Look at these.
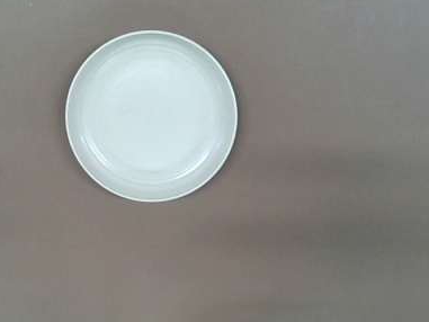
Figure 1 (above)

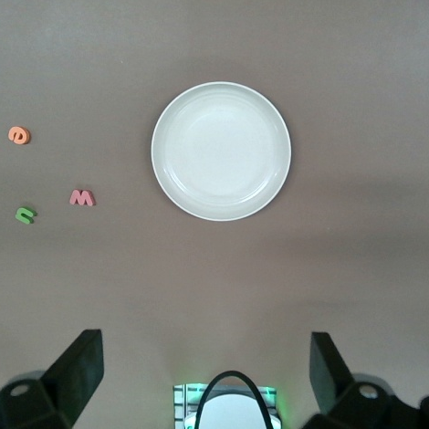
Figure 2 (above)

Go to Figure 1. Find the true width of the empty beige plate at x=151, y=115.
Approx. 198 mm.
